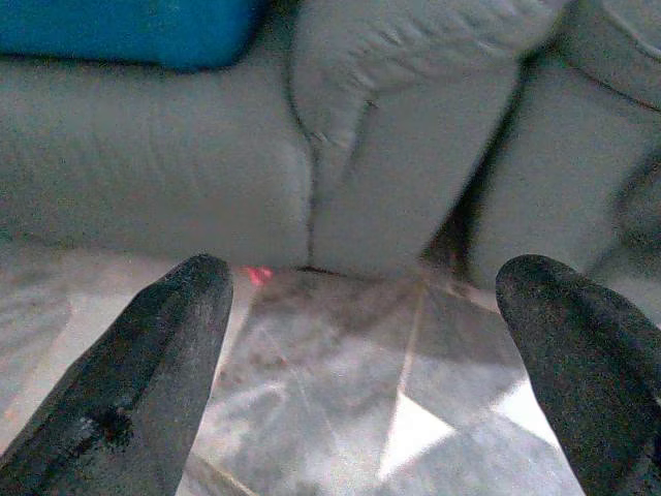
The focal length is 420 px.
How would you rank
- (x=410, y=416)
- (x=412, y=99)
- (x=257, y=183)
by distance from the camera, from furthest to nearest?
(x=410, y=416), (x=257, y=183), (x=412, y=99)

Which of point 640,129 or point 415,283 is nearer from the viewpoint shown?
point 640,129

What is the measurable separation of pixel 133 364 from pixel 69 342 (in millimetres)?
870

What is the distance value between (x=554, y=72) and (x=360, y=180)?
0.23 m

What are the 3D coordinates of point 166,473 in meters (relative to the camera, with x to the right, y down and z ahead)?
(-0.028, 0.039, 0.070)

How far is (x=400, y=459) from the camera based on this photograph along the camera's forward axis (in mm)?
667

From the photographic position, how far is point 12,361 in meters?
0.76

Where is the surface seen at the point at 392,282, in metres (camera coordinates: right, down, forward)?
(0.124, 0.079, 0.839)

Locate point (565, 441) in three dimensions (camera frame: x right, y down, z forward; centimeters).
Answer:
(4.3, 3.6, 7.6)

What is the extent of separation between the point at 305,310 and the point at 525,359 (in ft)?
2.38

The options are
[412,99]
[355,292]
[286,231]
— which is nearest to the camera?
[412,99]

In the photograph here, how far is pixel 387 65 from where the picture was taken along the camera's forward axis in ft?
1.18

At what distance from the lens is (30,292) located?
0.83m

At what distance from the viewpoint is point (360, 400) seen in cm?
71.7

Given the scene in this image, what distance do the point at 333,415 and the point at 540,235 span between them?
1.434 ft

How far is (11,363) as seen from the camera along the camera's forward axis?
759 millimetres

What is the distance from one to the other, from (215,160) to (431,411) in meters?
0.54

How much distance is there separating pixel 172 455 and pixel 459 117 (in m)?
0.41

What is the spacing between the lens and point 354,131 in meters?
0.43

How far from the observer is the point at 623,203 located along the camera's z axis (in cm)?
51.0

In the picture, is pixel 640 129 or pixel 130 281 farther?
pixel 130 281

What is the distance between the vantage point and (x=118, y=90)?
0.46m
